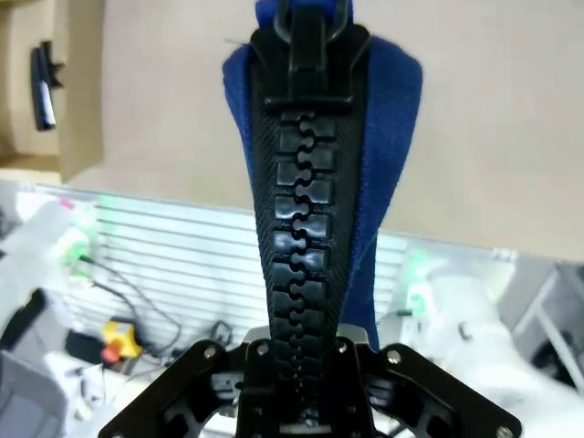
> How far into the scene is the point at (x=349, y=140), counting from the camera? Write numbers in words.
three inches
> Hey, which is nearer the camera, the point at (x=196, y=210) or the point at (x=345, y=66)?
the point at (x=345, y=66)
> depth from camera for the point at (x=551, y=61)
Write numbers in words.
ten inches
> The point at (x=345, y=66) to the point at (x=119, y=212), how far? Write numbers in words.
twenty-four inches
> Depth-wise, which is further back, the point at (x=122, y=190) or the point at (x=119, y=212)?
the point at (x=119, y=212)
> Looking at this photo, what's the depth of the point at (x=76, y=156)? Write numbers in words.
twelve inches
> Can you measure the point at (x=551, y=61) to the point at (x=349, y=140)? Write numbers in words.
fifteen inches
